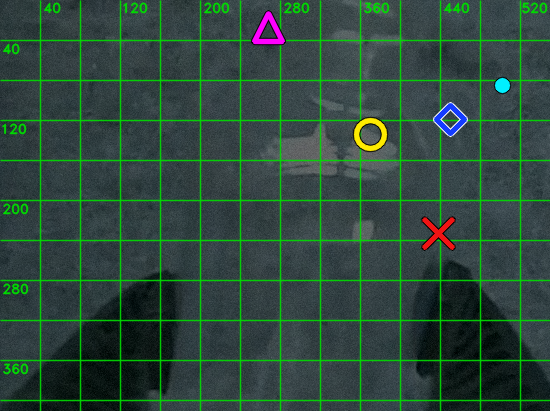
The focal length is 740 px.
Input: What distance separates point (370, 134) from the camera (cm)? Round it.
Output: 17 centimeters
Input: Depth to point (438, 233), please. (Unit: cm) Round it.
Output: 18 centimeters
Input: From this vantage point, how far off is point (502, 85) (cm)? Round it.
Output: 19 centimeters
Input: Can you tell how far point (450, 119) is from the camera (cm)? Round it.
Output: 19 centimeters
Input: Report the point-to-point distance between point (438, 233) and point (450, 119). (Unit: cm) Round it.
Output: 3 centimeters
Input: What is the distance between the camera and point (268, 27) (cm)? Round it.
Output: 18 centimeters
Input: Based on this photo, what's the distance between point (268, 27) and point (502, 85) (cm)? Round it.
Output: 6 centimeters
